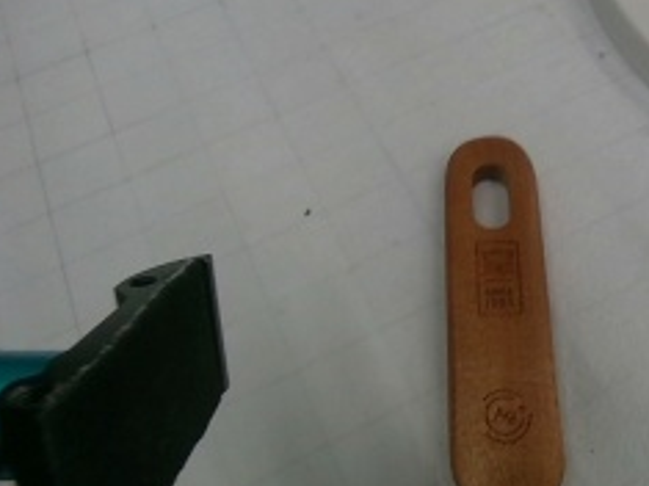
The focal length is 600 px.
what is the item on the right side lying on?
a whitish surface with faint grid lines

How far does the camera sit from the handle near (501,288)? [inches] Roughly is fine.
6 in

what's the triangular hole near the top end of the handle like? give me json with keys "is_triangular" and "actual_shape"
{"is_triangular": false, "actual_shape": "oblong with rounded ends"}

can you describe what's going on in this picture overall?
a brown wooden handle with a hanging hole and dark stamped markings lies on a whitish surface with faint grid lines. a dark gripper finger comes in from the lower left, with a bit of teal behind it. part of a pale curved object shows in the top right corner.

